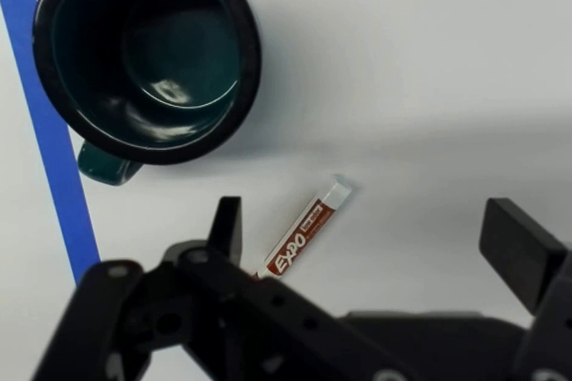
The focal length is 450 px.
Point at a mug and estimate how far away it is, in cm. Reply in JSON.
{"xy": [148, 47], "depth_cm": 27.7}
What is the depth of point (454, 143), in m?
0.302
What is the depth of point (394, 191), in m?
0.313
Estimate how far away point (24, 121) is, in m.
0.302
